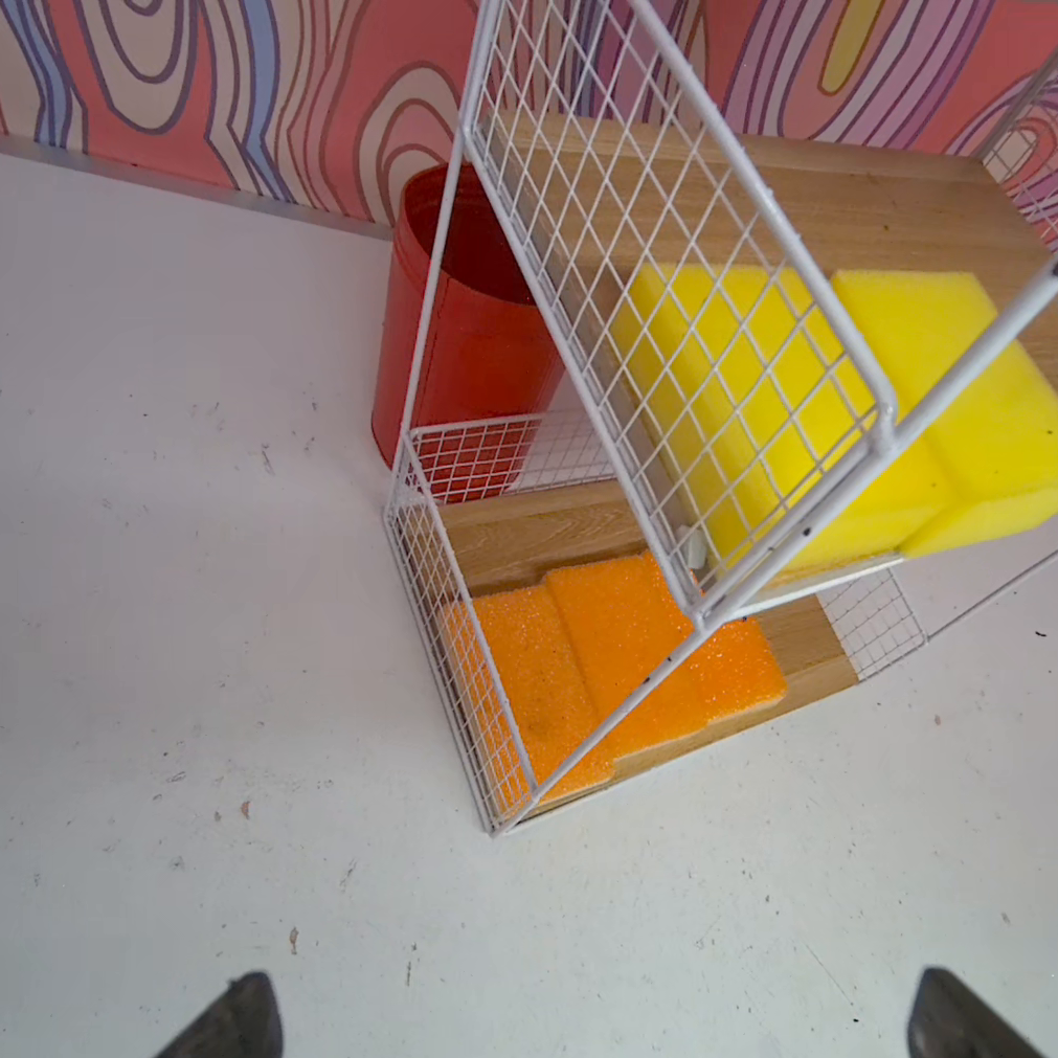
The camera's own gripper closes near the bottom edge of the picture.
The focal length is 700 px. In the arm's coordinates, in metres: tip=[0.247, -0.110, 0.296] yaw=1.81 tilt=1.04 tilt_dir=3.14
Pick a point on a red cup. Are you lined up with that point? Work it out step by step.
Red cup: pixel (494, 359)
Going straight down, the gripper lands at: (355, 1047)
Gap right in the picture ≈ 0.012 m
Gap up in the picture ≈ 0.293 m
Picture right, in the arm's axes = (cos(yaw), sin(yaw)) = (cos(1.81), sin(1.81)) = (-0.237, 0.972)
Picture up, in the arm's axes = (-sin(yaw), cos(yaw)) = (-0.972, -0.237)
Move = gap right × picture right + gap up × picture up = 0.012 × (-0.237, 0.972) + 0.293 × (-0.972, -0.237) = (-0.288, -0.058) m
Goal = tip + move = (0.247, -0.110) + (-0.288, -0.058) = (-0.041, -0.168) m
Distance to move = √((-0.288)² + (-0.058)²) = 0.294 m
Lined up (within 0.02 m)? 0.294 ≥ 0.02, so no
